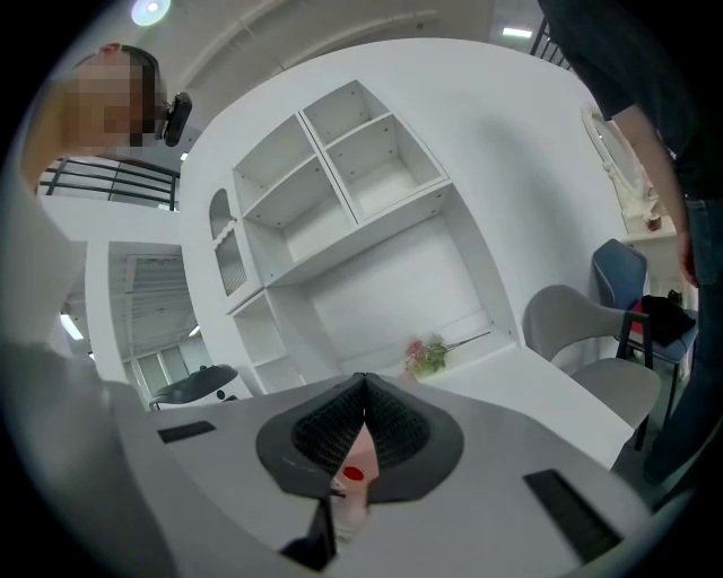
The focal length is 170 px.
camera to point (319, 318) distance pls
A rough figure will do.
~80 centimetres
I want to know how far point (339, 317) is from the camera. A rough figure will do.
~78 centimetres
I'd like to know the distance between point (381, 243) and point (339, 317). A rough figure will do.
~38 centimetres
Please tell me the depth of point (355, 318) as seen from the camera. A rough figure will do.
~76 centimetres
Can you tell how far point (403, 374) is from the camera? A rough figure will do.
~55 centimetres
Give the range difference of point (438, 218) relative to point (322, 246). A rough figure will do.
~13 centimetres
